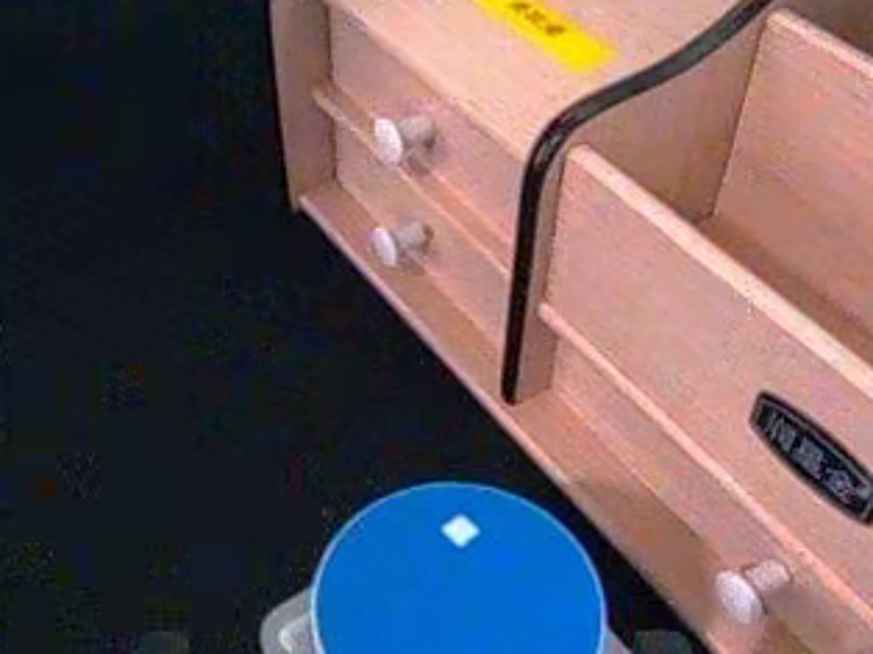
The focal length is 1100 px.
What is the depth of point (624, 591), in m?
0.266
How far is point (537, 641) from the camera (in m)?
0.194
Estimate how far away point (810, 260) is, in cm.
26.3
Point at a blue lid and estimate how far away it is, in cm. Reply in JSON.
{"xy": [457, 599], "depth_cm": 20.0}
